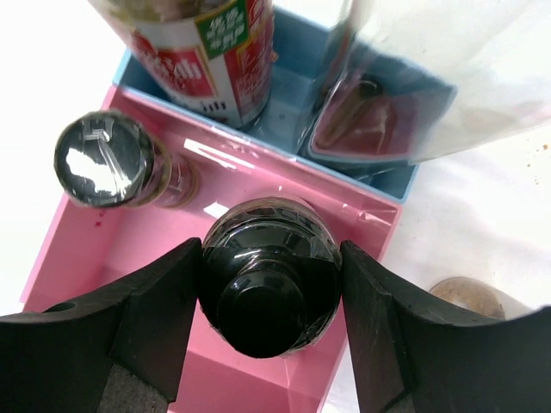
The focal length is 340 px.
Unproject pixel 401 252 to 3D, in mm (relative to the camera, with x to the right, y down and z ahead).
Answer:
(90, 37, 256)

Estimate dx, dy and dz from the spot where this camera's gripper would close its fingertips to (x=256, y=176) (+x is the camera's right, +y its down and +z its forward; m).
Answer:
(-0.013, -0.039, 0.097)

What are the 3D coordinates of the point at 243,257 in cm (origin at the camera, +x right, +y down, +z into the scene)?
(-1.3, 1.8, 11.3)

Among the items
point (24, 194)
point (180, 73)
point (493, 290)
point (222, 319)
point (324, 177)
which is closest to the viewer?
point (222, 319)

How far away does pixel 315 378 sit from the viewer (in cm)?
20.0

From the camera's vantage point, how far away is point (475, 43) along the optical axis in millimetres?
261

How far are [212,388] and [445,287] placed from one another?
18.2 cm

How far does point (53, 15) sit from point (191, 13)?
0.220 meters

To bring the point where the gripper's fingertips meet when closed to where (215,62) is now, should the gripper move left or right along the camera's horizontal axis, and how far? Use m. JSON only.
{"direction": "left", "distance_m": 0.019}

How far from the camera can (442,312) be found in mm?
70

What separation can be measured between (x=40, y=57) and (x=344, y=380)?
326mm

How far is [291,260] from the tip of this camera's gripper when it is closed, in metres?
0.039

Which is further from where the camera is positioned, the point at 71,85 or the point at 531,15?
the point at 531,15

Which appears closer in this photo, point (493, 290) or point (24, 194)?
point (24, 194)

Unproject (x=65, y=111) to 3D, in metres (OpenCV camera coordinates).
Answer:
(-0.157, -0.067, 0.241)

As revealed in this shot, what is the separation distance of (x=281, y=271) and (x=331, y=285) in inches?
1.01

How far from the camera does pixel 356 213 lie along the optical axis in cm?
24.8

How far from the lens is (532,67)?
10.37 inches

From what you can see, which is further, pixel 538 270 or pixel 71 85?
pixel 538 270

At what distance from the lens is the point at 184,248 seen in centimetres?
12.9

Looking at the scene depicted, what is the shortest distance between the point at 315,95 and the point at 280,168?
0.189ft

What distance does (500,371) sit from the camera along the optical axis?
4.3cm

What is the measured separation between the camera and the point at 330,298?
11.9cm

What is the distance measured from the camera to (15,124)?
239 millimetres

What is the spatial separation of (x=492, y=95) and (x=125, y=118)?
0.264 m

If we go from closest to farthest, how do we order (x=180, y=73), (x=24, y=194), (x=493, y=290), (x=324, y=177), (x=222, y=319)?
(x=222, y=319)
(x=180, y=73)
(x=324, y=177)
(x=24, y=194)
(x=493, y=290)

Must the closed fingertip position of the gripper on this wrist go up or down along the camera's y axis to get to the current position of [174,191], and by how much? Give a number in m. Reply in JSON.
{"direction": "up", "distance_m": 0.026}
